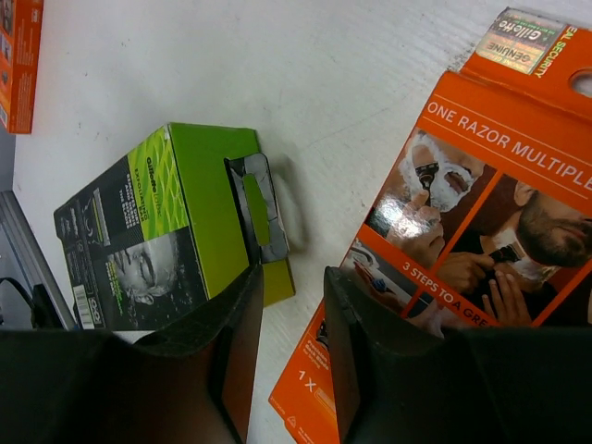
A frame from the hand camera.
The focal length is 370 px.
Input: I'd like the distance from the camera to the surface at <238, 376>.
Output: 0.091m
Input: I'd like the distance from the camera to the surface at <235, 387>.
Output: 0.088m
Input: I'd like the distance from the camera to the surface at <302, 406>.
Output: 0.173m
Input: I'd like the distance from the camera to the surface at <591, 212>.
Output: 0.093m
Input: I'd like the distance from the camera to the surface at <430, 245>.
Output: 0.122m
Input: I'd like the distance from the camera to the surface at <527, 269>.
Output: 0.104m
